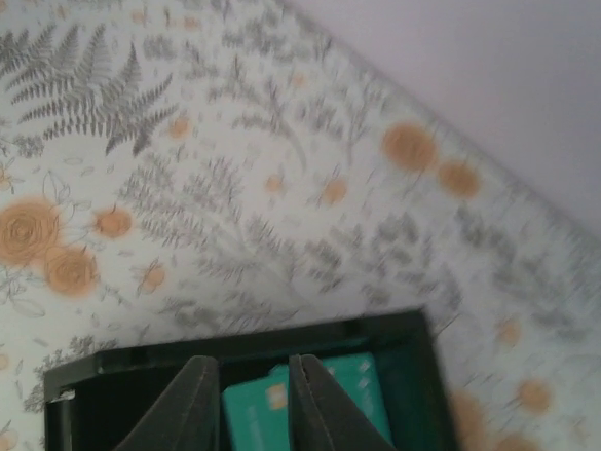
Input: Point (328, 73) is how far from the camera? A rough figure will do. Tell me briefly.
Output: Somewhere near 0.34 m.
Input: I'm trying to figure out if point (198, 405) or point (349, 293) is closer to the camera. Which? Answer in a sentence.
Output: Point (198, 405) is nearer.
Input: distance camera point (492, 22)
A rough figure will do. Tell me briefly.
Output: Roughly 0.26 m.
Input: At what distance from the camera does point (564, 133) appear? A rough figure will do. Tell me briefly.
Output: About 0.28 m.
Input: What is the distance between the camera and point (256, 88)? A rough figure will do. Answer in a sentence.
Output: It's about 0.32 m away.
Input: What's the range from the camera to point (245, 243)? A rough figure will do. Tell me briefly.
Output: Roughly 0.28 m from the viewpoint.
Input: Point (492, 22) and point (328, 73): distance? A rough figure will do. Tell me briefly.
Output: 0.12 m
